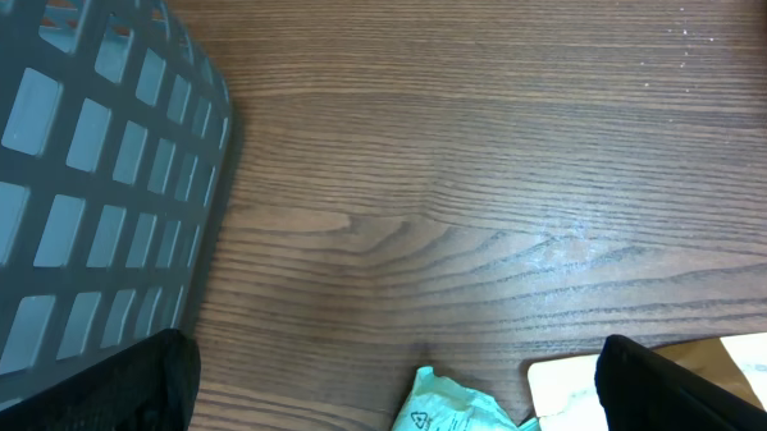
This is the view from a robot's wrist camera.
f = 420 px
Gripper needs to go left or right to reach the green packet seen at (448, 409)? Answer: right
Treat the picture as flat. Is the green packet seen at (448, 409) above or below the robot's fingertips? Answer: below
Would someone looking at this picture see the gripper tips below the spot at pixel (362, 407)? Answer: no
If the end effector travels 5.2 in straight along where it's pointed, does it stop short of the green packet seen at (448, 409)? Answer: no
